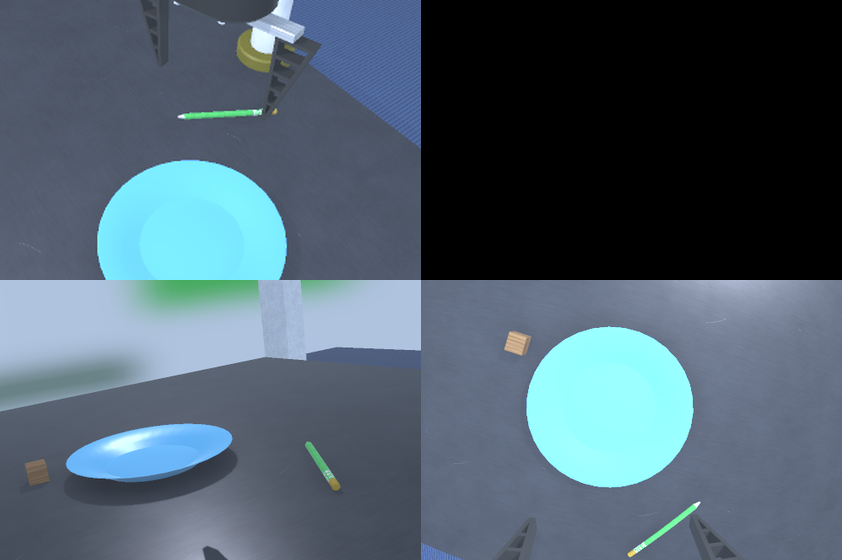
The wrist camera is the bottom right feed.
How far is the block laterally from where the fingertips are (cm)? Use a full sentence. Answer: The left/right displacement of the block relative to the tool tip is 10.1 centimeters to the left.
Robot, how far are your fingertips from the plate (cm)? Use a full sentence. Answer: Right now, the plate is 21.5 centimeters from the gripper tips.
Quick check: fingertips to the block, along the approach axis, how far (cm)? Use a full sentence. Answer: The approach-axis offset between the TCP and the block is 20.4 centimeters.
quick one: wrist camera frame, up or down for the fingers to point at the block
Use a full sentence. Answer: In the wrist camera frame, the gripper points at the block by going up.
